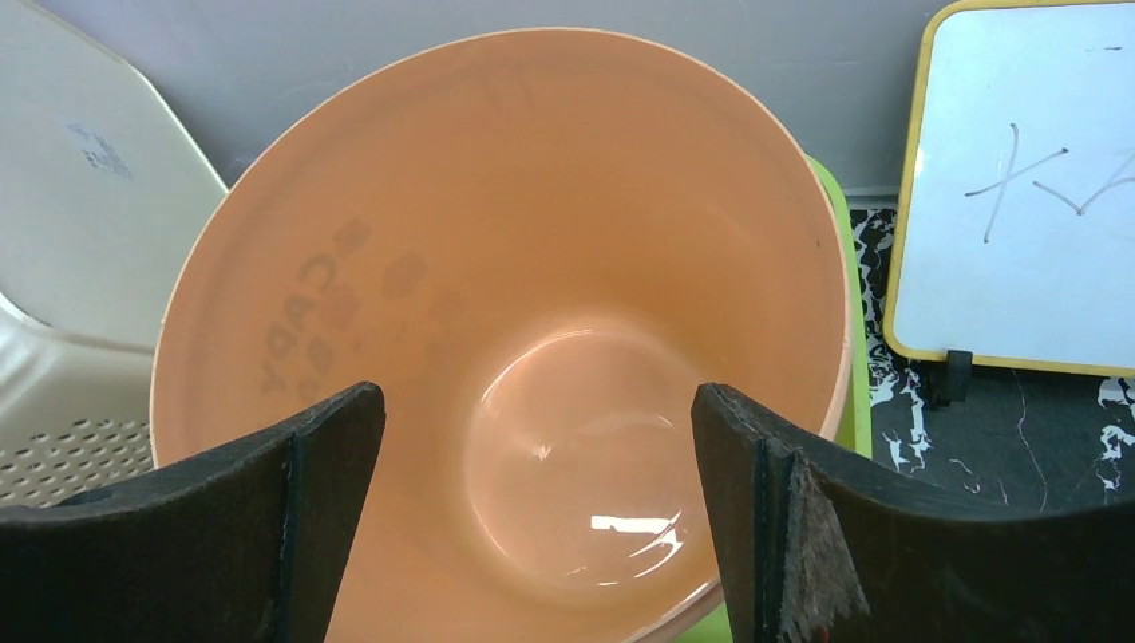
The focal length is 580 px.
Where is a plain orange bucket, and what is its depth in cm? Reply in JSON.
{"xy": [526, 240], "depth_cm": 34.8}
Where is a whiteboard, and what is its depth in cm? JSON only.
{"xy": [1015, 233], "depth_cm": 34.2}
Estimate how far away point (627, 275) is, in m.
0.38
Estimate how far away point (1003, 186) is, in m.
0.34
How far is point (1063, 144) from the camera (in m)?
0.33
